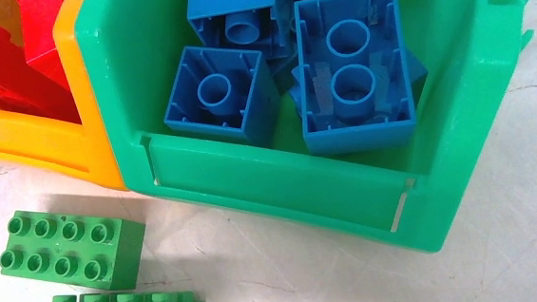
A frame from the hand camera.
Input: If each half of the frame held a separate inventory, which half's inventory, right or left, would contain the green container at 398,196?
[A] right [B] left
Output: A
Input: Is the horizontal gap from the orange bin at 72,149 to the right edge bigger than half the image width?
[A] no [B] yes
Output: B
Input: Suppose the picture is rotated 270 degrees counterclockwise. Is the long green brick at 94,253 then in the bottom or top half?
[A] bottom [B] top
Output: B
